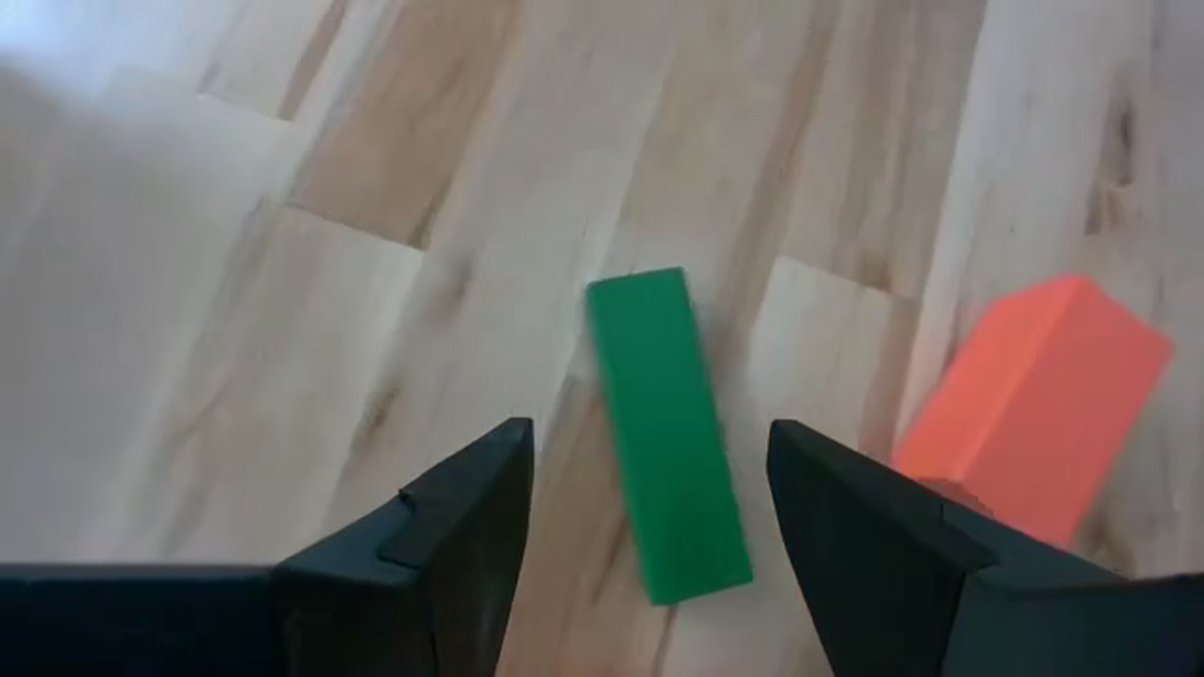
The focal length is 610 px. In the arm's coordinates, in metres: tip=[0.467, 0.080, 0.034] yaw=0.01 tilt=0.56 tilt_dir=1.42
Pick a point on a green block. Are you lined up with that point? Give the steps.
Green block: pixel (670, 437)
Going straight down, the gripper lands at: (638, 455)
Offset right in the picture ≈ 0.007 m
Offset up in the picture ≈ 0.004 m
Picture right, in the arm's axes = (cos(yaw), sin(yaw)) = (cos(0.01), sin(0.01)) = (1.000, 0.010)
Picture up, in the arm's axes = (-sin(yaw), cos(yaw)) = (-0.010, 1.000)
Move = offset right · picture right + offset up · picture up = 0.007 · (1.000, 0.010) + 0.004 · (-0.010, 1.000) = (0.007, 0.004) m
Goal = tip + move = (0.467, 0.080) + (0.007, 0.004) = (0.474, 0.084) m
Length of the move = √(0.007² + 0.004²) = 0.008 m
Lined up (within 0.02 m)? 0.008 < 0.02, so yes
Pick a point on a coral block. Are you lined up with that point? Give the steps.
Coral block: pixel (1026, 407)
Going straight down, the gripper lands at: (638, 455)
Offset right in the picture ≈ 0.085 m
Offset up in the picture ≈ 0.010 m
Picture right, in the arm's axes = (cos(yaw), sin(yaw)) = (cos(0.01), sin(0.01)) = (1.000, 0.010)
Picture up, in the arm's axes = (-sin(yaw), cos(yaw)) = (-0.010, 1.000)
Move = offset right · picture right + offset up · picture up = 0.085 · (1.000, 0.010) + 0.010 · (-0.010, 1.000) = (0.085, 0.011) m
Goal = tip + move = (0.467, 0.080) + (0.085, 0.011) = (0.552, 0.091) m
Length of the move = √(0.085² + 0.011²) = 0.086 m
Lined up (within 0.02 m)? 0.086 ≥ 0.02, so no
